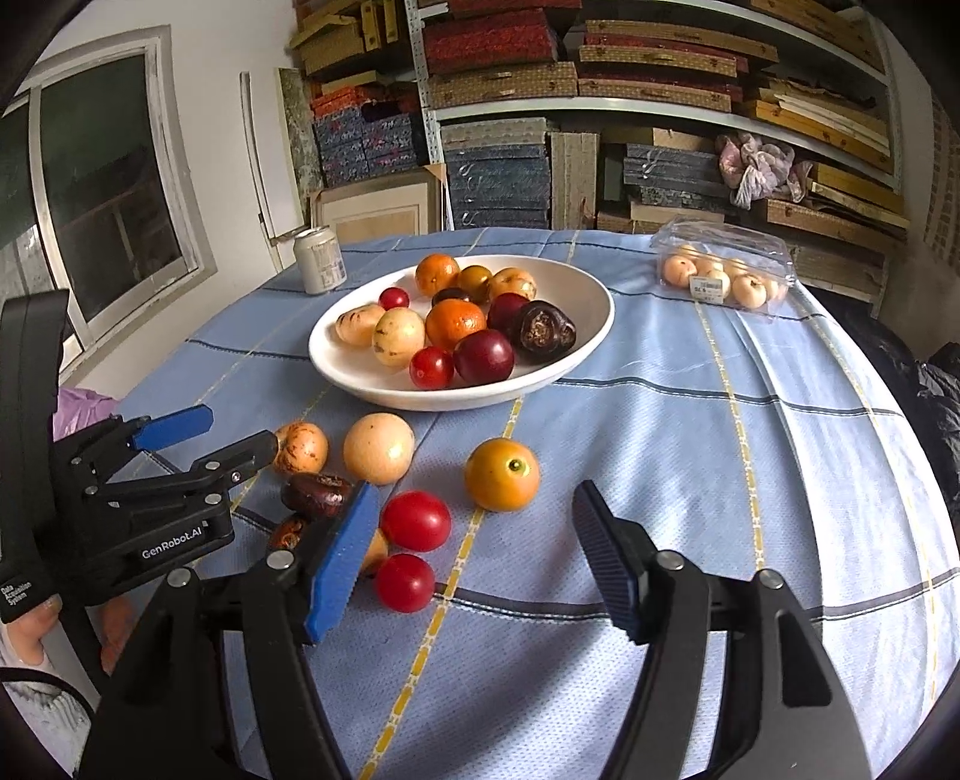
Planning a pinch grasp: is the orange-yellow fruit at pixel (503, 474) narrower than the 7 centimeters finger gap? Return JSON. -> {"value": true}
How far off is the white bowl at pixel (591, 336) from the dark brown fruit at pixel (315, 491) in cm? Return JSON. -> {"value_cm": 19.7}
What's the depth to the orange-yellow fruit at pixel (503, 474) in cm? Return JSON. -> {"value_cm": 16.5}
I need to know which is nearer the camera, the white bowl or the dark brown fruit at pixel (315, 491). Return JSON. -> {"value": "dark brown fruit"}
